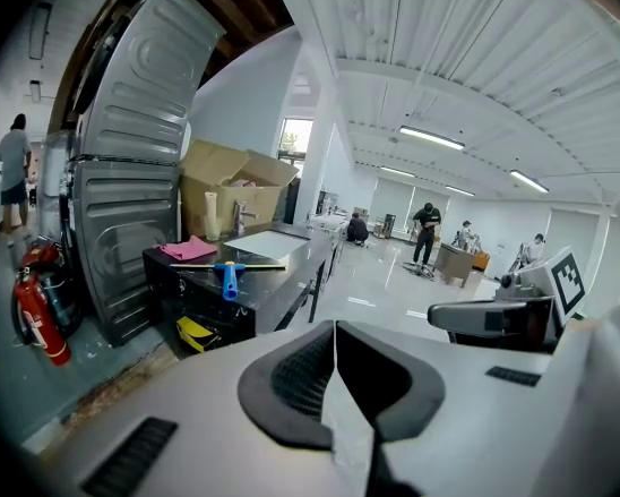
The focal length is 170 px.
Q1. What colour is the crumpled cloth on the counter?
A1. The crumpled cloth is pink.

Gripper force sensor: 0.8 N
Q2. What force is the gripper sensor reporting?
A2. The gripper force sensor reads 0.8 N.

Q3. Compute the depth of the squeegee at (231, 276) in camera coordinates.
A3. 40 cm

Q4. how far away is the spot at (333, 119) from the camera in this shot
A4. 189 cm

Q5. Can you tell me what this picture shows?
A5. A wide-angle view from a gripper shows a bright white workshop with a dark sink counter, an open cardboard box, stacked grey metal appliances, a red fire extinguisher and several people in the background.

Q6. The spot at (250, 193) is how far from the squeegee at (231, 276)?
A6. 68 cm

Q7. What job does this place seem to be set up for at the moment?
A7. It looks like cleaning may be going on around the sink counter, though the gripper isn't holding anything clearly visible.

